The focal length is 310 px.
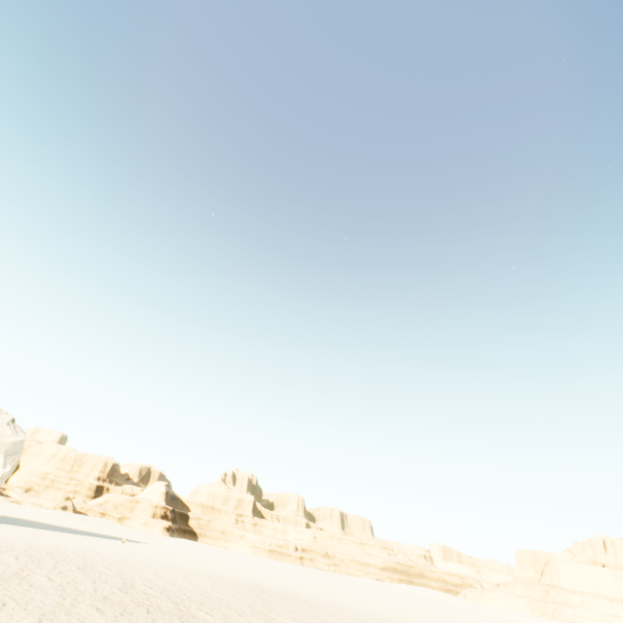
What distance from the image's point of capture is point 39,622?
21.2 ft

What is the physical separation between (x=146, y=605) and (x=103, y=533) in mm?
34450

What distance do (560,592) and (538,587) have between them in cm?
407

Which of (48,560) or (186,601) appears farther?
(48,560)

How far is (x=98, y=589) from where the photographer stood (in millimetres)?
10188

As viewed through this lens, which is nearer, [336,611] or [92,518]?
[336,611]

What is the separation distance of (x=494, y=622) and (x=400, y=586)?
4006cm

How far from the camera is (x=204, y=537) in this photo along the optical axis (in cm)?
7444

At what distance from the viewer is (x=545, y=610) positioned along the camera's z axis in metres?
53.2

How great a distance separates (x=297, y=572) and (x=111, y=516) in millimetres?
38891

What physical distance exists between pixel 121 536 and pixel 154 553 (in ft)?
49.0

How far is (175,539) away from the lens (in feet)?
195

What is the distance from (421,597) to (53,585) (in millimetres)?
65113

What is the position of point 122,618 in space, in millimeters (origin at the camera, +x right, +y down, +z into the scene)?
(-4772, 7741, 7852)

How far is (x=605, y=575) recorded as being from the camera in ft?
186

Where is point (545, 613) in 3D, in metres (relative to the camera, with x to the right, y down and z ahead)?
(39.69, 51.24, 52.81)

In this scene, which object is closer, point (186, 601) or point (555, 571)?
point (186, 601)

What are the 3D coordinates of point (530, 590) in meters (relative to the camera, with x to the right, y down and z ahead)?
(41.04, 52.38, 58.50)

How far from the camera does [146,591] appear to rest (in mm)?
11445

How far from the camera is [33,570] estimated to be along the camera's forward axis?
10.7 meters

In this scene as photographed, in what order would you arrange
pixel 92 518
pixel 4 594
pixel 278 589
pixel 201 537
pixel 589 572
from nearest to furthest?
1. pixel 4 594
2. pixel 278 589
3. pixel 92 518
4. pixel 589 572
5. pixel 201 537

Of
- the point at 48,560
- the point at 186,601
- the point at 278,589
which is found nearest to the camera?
the point at 186,601

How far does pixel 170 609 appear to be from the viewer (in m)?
9.69
